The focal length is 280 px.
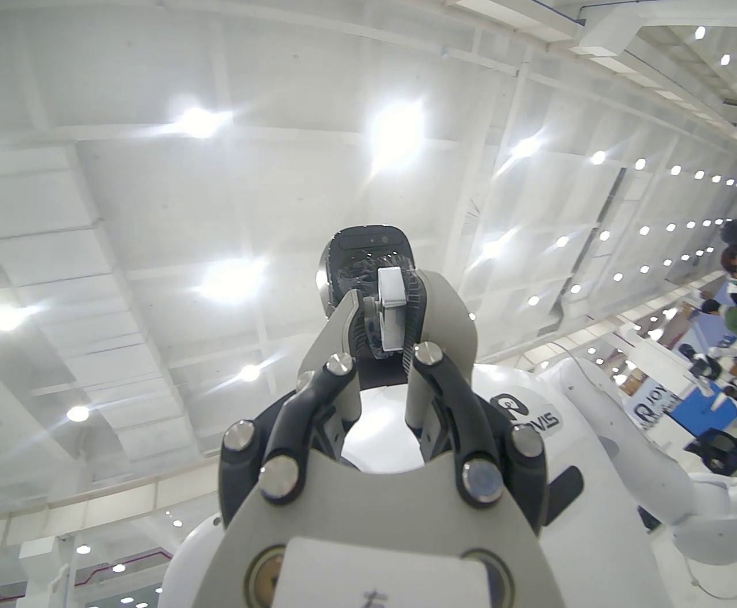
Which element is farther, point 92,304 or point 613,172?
point 613,172

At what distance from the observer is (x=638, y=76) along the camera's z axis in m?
3.75

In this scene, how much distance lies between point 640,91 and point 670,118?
998 mm

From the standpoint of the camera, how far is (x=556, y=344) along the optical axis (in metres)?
5.88

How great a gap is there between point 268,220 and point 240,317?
59.50 inches

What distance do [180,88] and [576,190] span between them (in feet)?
19.14

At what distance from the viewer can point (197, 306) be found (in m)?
3.78

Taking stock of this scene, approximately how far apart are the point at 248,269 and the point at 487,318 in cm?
431.9

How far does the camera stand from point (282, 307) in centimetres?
414.3

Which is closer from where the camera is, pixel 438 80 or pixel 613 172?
pixel 438 80

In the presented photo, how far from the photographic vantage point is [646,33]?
11.052 ft

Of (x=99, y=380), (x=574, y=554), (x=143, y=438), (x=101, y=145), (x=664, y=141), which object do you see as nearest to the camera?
(x=574, y=554)

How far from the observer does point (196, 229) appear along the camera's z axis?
3.46 meters

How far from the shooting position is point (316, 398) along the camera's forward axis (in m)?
0.08

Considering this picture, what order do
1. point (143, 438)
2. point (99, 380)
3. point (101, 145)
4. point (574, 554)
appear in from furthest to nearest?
point (143, 438) → point (99, 380) → point (101, 145) → point (574, 554)

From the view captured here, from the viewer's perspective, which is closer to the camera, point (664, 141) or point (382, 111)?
point (382, 111)

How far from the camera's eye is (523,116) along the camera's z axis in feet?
12.42

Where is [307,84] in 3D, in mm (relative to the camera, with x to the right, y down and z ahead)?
(-811, -2381, 3142)

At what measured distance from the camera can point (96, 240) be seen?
304.5cm

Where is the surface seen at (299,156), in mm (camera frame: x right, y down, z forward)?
(-965, -1658, 3428)

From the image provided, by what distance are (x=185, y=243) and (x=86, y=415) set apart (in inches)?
114.38

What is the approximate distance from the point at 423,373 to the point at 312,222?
155.00 inches

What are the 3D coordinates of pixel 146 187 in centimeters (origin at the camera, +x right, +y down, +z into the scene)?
(-276.9, -120.9, 312.3)
